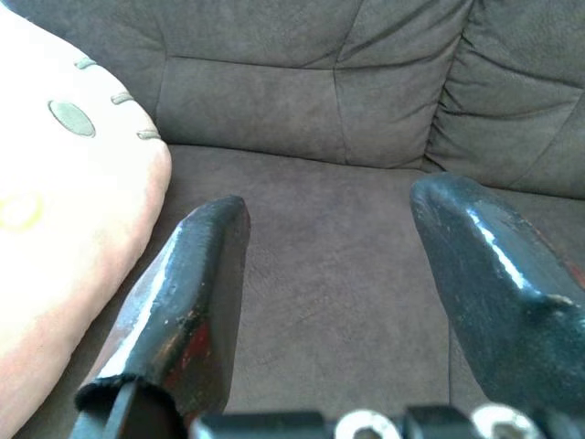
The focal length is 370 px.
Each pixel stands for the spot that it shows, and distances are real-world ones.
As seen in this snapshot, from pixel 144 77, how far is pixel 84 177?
0.808 ft

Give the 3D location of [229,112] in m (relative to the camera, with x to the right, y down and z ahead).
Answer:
(-0.087, -0.138, 0.502)

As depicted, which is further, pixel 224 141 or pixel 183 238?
pixel 224 141

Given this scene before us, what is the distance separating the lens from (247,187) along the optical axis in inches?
18.90

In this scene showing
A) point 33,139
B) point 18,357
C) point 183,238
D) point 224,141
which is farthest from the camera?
point 224,141

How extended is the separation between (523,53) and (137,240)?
18.31 inches

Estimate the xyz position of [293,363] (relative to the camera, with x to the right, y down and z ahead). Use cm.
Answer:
(0.0, 13.2, 32.8)

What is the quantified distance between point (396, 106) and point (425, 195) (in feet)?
1.39

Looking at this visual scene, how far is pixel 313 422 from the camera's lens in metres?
0.05

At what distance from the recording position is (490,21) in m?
0.42

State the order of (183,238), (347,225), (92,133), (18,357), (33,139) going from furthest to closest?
(347,225) > (92,133) > (33,139) > (18,357) > (183,238)

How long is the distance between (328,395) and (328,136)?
1.052ft

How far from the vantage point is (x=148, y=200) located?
0.37 meters

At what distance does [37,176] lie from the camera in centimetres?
27.8

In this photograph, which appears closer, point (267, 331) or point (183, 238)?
point (183, 238)

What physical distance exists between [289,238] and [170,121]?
0.844ft

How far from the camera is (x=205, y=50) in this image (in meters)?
0.47

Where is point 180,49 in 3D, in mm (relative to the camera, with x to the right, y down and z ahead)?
(-147, -213, 476)

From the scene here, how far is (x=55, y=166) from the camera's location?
29.2 centimetres

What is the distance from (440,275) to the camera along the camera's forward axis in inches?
3.40

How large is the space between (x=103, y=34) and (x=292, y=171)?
0.30 metres

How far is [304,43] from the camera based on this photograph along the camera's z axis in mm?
450

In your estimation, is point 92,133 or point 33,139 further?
point 92,133
